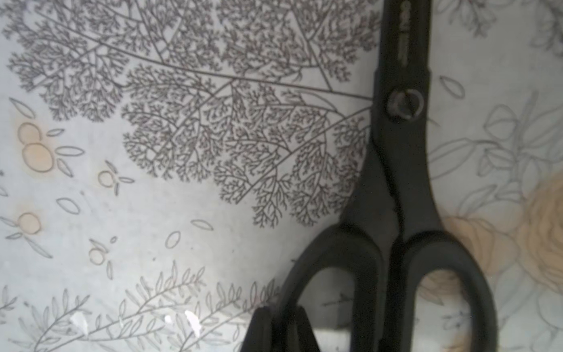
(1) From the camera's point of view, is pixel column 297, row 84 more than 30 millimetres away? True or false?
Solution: true
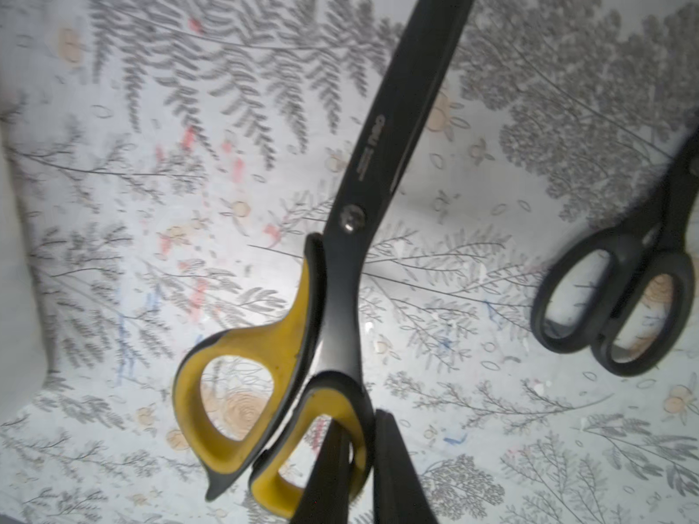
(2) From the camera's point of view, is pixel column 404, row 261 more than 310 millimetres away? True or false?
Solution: false
